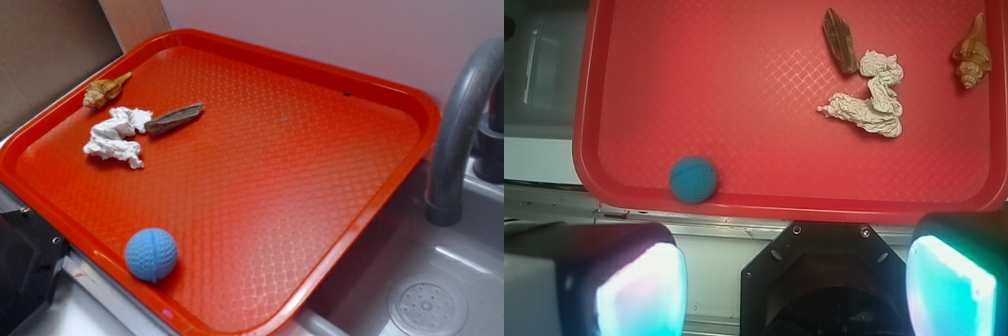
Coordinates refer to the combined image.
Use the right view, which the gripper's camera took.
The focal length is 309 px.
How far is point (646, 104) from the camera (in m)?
0.301
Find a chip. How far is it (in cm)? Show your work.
Pixel: (839, 41)
Edge pixels: (830, 9), (850, 75)
Span in pixels = sqrt((850 - 830)^2 + (75 - 9)^2) = 69 px
True span ≈ 6.7 cm
Depth = focal length * true span / span in pixels = 309 * 6.7 / 69 = 30.0 cm
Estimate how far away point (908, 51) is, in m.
0.297
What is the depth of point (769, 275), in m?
0.258
